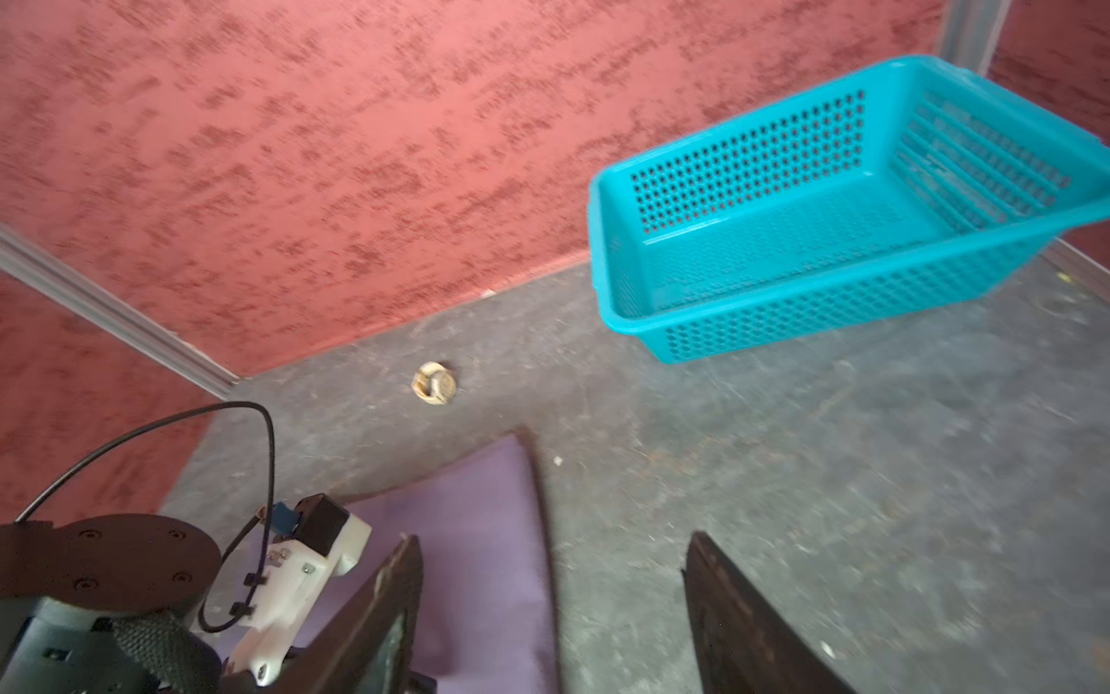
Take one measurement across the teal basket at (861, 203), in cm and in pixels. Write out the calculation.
Physical size ≈ 24.4 cm
Opposite edges: (822, 85), (875, 319)
Size in pixels = √((875 - 822)² + (319 - 85)²) = 240 px
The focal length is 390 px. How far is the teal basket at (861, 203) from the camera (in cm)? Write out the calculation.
Distance from the camera = focal length · physical size / size in pixels = 390 · 24.4 / 240 = 39.6 cm
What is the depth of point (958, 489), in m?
0.27
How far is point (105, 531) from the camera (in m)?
0.16
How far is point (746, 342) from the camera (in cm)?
37.0
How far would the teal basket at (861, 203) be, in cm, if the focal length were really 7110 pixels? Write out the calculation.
Distance from the camera = focal length · physical size / size in pixels = 7110 · 24.4 / 240 = 722.9 cm
